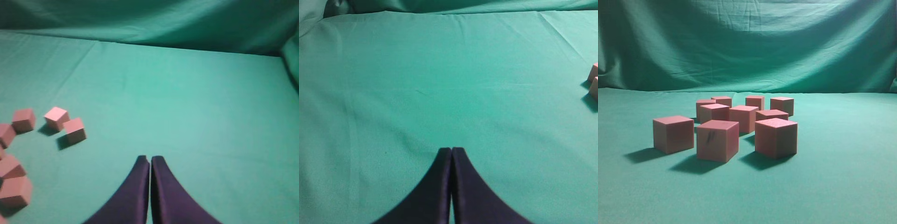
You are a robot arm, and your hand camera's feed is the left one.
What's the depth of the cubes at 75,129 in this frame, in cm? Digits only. 39.9
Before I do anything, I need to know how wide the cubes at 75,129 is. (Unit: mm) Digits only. 31
